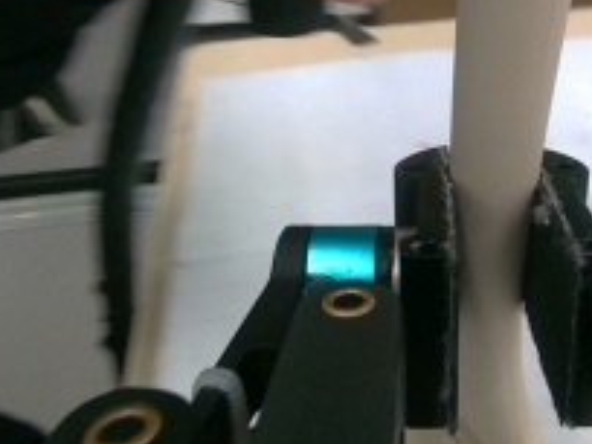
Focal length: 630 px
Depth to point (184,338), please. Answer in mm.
294 millimeters.
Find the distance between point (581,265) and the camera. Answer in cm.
7.4 centimeters.
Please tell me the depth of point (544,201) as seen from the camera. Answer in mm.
94 millimeters.
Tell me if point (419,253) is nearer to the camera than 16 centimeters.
Yes.
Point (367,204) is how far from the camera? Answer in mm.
348 millimeters.
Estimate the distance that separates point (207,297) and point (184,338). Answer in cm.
2.4 centimeters.
